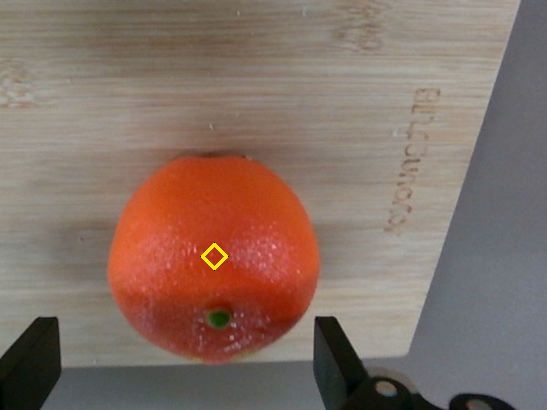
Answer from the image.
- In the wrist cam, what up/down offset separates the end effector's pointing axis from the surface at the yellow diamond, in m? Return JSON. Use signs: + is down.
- {"down_m": -0.038}
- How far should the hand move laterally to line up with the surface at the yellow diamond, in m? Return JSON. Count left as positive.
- {"left_m": -0.010}
